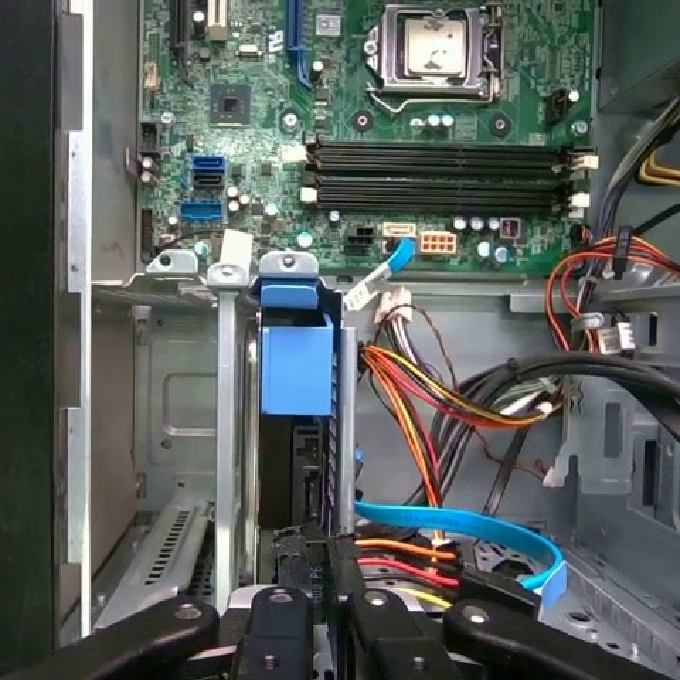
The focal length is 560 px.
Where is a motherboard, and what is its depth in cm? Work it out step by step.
Location: (327, 128)
Edge pixels: (140, 137), (590, 137)
Span in the image = 590 - 140 = 450 px
Real span ~ 24.6 cm
Distance = focal length * real span / span in the image = 560 * 24.6 / 450 = 30.6 cm
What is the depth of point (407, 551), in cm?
17.7
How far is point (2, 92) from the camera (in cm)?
14.8
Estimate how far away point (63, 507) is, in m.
0.16
